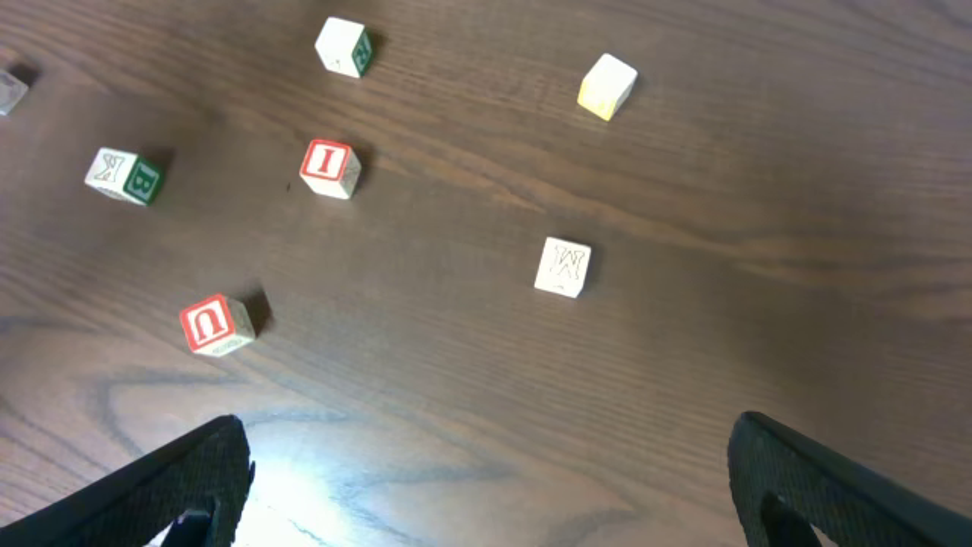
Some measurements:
Approach-axis distance from fingertips to the green-sided block at pixel (143, 183), please. Give it in centimeters. Round it. Write numbers in words.

twenty-nine centimetres

what depth is the pale block at pixel (562, 274) at
Give it in centimeters. Round it. Write numbers in words.

thirty-two centimetres

left or right of the gripper, the red-printed block at pixel (217, 325)?

left

side-to-side offset of the green-sided block at pixel (143, 183) from fingertips
Give it in centimeters. Round it. Write numbers in words.

twenty-six centimetres left

Should the TCP slide left or right to align with the pale block at pixel (562, 274)?

right

Tell me the distance between the camera and the red-printed block at pixel (217, 325). Give it in centimeters. Round it. Write numbers in words.

thirty-two centimetres

